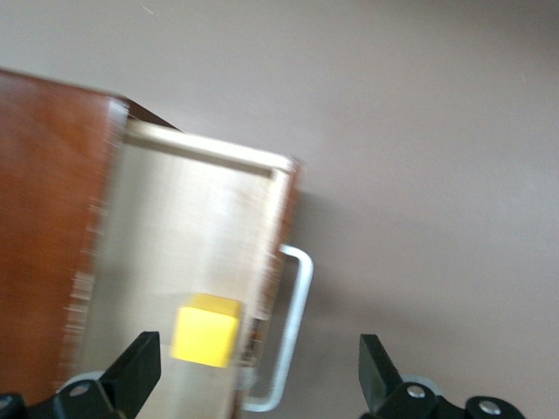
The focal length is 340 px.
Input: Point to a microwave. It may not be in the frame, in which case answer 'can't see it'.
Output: can't see it
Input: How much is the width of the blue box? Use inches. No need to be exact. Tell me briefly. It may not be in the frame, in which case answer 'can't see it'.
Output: can't see it
